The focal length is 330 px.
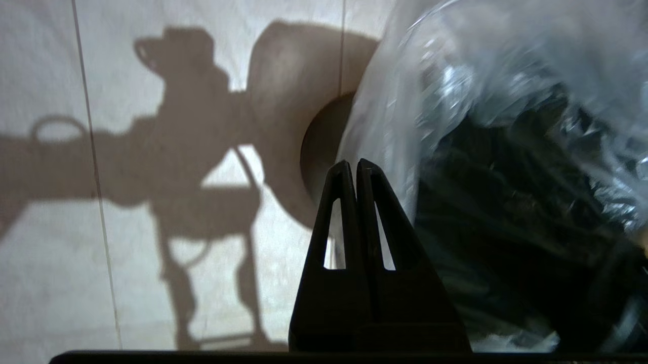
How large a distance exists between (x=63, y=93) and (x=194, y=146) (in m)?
0.154

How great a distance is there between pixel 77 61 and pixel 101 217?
0.190 meters

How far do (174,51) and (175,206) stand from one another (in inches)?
7.83

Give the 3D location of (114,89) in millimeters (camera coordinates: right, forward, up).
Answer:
(-246, 400, 115)

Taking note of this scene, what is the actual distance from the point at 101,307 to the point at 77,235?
0.352ft

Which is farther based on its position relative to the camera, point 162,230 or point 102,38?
point 162,230

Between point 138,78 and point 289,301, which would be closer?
point 138,78

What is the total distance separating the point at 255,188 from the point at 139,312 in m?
0.240

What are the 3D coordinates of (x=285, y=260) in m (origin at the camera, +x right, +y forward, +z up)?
(-0.050, 0.502, -0.116)

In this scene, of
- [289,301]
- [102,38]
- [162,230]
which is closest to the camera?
[102,38]

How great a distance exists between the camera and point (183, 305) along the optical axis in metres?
0.479

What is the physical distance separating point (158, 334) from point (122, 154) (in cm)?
26.4

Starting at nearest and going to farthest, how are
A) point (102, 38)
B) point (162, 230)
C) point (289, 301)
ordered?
point (102, 38)
point (162, 230)
point (289, 301)

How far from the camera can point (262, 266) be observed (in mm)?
495

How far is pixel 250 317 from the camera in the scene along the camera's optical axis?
1.669 feet

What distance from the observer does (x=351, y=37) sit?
0.455 meters

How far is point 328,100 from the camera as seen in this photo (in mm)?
466

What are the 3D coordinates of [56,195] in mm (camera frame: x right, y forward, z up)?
(-322, 408, -14)

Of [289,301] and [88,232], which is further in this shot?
[289,301]

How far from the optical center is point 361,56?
46.4 centimetres

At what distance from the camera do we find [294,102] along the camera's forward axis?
456 mm

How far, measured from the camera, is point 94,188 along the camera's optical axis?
0.417m

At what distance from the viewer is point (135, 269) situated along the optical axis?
451 mm
